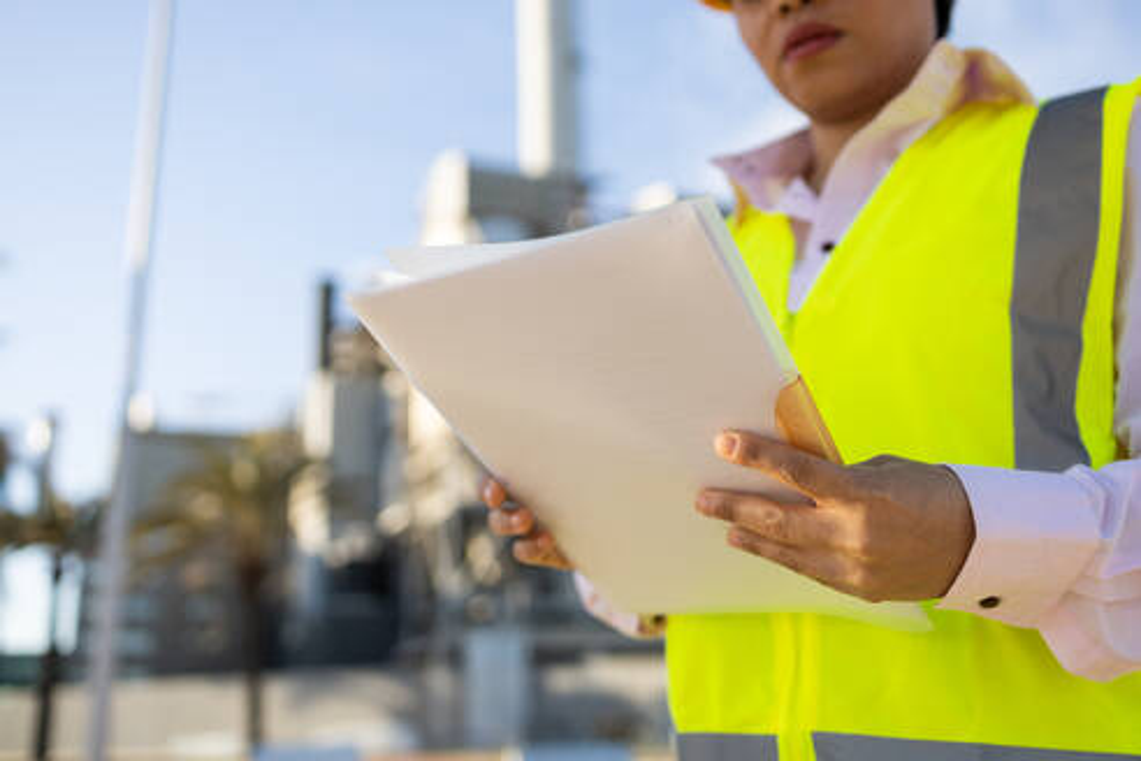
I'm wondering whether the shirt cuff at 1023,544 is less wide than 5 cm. Nope
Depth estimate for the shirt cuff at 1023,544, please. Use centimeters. Around 80.9 cm
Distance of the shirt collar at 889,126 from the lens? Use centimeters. Around 107.3 cm
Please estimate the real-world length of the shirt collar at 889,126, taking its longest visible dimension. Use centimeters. Around 19.3 cm
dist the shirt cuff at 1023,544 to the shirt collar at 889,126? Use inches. Around 14.3 in
